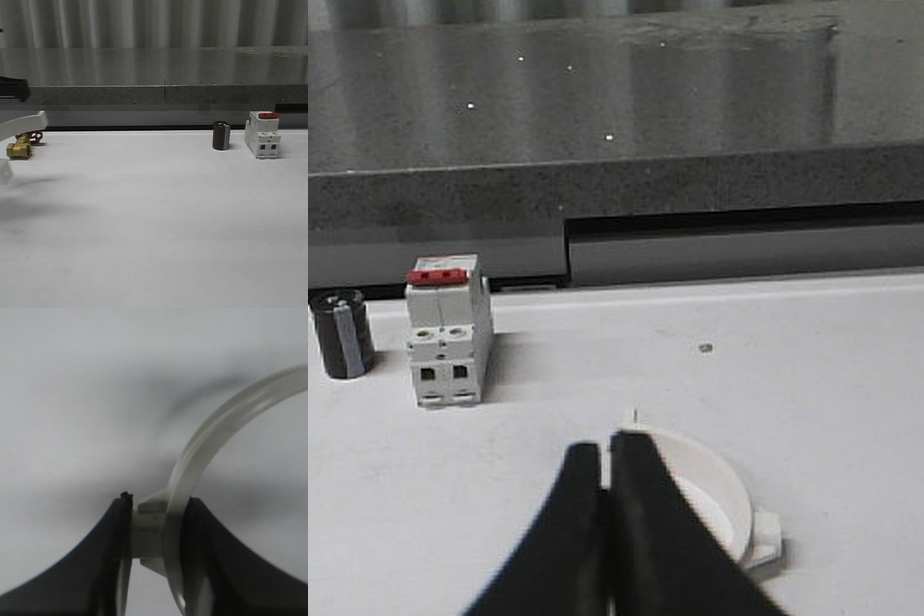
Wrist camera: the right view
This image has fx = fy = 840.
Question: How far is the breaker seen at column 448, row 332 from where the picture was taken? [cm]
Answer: 45.1 centimeters

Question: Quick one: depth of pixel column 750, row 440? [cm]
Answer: 42.4 centimeters

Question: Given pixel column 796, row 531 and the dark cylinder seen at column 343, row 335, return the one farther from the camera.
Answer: The dark cylinder seen at column 343, row 335

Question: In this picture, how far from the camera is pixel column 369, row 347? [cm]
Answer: 49.1 centimeters

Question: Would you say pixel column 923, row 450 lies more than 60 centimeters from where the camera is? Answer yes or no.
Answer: No

